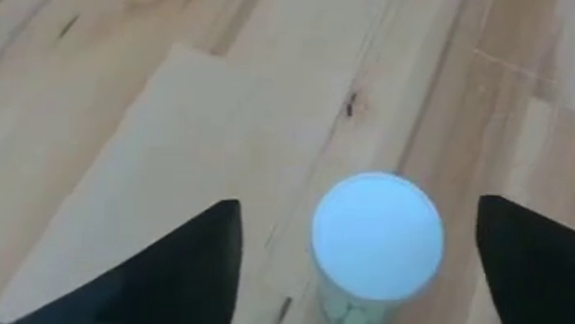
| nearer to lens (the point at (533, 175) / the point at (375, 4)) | the point at (533, 175) |
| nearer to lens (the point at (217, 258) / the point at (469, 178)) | the point at (217, 258) |
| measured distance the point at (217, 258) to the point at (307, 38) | 0.134 m |
